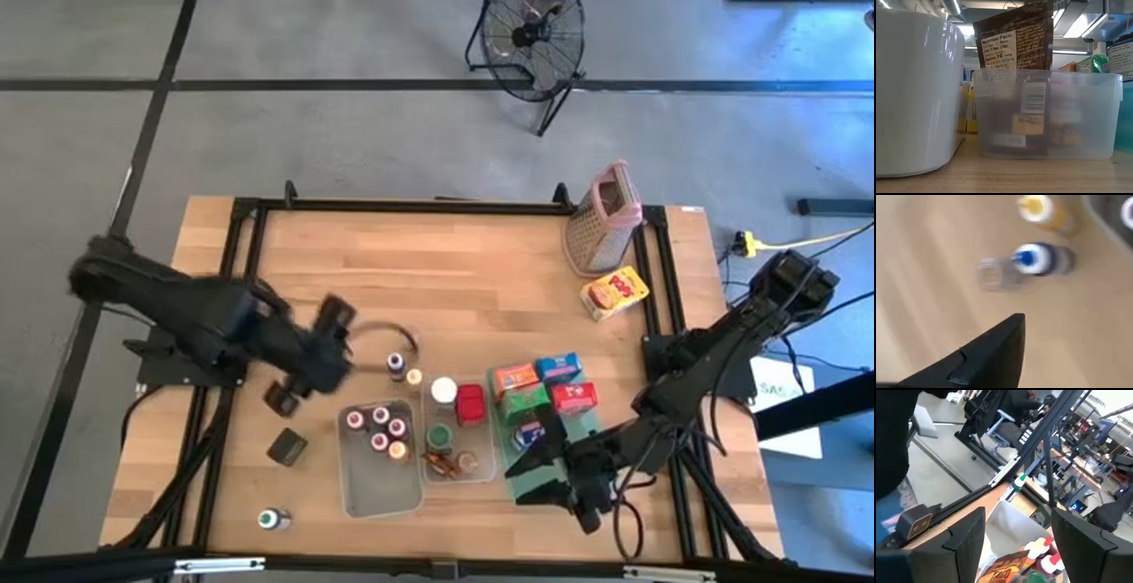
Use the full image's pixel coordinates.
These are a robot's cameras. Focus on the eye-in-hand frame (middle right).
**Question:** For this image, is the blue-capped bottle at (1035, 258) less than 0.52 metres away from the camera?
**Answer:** Yes.

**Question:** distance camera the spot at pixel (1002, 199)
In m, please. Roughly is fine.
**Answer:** Approximately 0.38 metres.

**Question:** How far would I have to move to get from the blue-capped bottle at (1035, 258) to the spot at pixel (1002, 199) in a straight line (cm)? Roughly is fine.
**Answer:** Approximately 15 centimetres.

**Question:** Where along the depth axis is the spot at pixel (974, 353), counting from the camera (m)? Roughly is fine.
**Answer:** Approximately 0.08 metres.

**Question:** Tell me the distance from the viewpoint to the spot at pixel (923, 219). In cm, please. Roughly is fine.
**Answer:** Approximately 44 centimetres.

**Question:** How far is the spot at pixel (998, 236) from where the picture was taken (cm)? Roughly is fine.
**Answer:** Approximately 38 centimetres.

